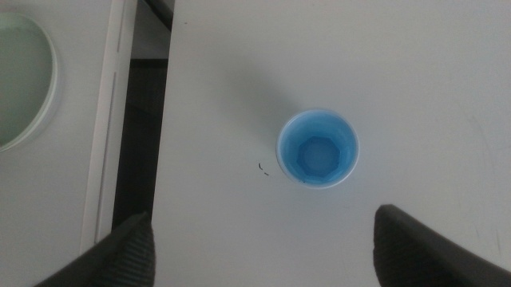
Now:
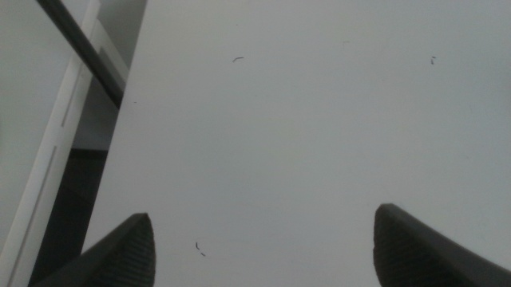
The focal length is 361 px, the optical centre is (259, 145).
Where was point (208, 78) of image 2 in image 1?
out of view
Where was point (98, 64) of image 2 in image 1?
out of view
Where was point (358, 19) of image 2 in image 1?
out of view
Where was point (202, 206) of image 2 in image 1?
[262, 129]
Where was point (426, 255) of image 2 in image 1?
on the gripper
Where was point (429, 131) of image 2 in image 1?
out of view
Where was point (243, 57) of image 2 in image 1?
out of view
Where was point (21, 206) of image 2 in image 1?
[97, 134]
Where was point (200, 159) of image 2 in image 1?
[256, 81]
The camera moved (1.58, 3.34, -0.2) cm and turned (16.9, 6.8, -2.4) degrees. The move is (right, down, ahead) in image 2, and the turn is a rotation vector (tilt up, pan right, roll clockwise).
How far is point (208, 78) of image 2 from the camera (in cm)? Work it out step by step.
Same point in image 1: out of view, so can't triangulate
Estimated depth ≈ 47.8 cm
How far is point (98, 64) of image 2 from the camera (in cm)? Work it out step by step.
Same point in image 1: out of view, so can't triangulate
Estimated depth ≈ 42.8 cm
